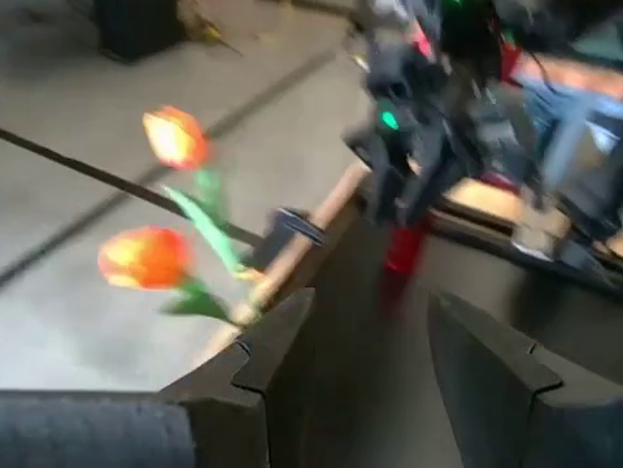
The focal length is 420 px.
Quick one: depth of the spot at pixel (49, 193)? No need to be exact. Approx. 2.1 metres.
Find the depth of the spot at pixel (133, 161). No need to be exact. Approx. 2.3 metres.
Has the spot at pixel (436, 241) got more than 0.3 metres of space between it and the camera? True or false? True.
